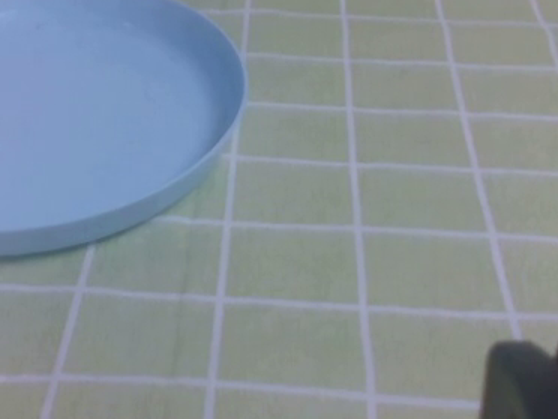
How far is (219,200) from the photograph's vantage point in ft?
1.122

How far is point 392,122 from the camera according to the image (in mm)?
388

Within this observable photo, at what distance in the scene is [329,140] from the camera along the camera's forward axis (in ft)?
1.229

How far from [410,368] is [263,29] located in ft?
0.680

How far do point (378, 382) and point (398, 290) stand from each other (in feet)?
0.135

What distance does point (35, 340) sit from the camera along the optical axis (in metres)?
0.284

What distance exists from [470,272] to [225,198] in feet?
0.304

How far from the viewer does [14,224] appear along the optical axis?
319 mm

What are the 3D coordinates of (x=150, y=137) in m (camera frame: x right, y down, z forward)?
(-0.052, -0.029, 0.361)

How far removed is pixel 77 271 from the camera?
308 mm

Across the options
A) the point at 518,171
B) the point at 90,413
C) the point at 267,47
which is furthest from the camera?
the point at 267,47

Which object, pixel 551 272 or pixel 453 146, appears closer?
pixel 551 272

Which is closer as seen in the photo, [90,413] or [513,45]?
[90,413]

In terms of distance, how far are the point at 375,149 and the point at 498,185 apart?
1.95 inches

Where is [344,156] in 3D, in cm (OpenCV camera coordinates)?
(2.6, -2.1, 36.8)

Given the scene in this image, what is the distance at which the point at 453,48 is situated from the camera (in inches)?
17.07

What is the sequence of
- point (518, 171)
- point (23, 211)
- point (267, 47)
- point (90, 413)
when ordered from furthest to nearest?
point (267, 47), point (518, 171), point (23, 211), point (90, 413)

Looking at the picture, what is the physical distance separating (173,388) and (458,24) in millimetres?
257

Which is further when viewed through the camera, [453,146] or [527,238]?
[453,146]

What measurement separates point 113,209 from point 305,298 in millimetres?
73

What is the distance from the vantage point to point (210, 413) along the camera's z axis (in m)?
0.268

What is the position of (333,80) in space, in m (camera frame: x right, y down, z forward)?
(0.024, -0.058, 0.408)

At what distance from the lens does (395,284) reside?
31.7cm
